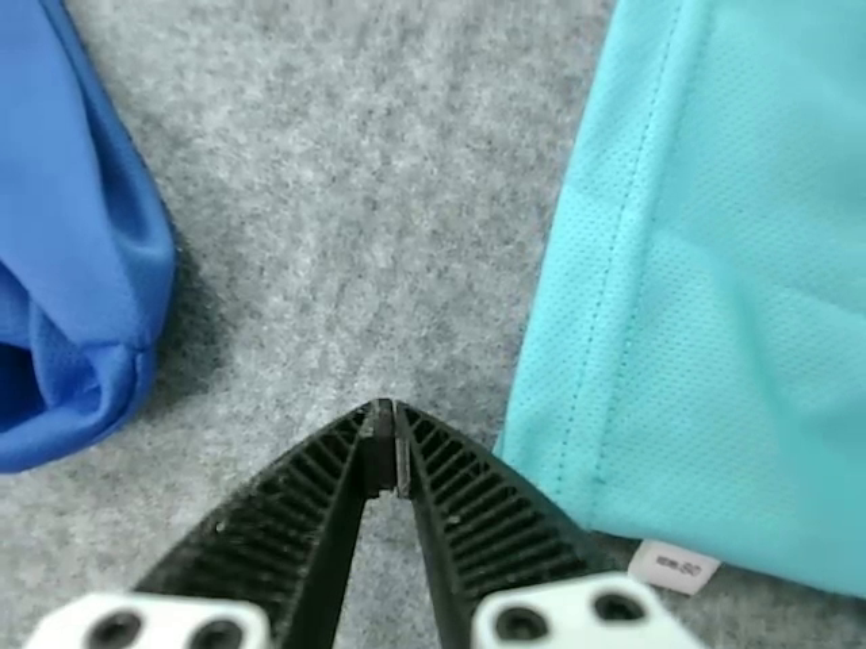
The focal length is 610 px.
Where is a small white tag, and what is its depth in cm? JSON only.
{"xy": [674, 563], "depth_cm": 12.6}
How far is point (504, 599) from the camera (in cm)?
7.4
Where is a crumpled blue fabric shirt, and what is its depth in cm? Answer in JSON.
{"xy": [66, 271], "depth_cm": 11.5}
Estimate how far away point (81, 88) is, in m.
0.134
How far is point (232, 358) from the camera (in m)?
0.140
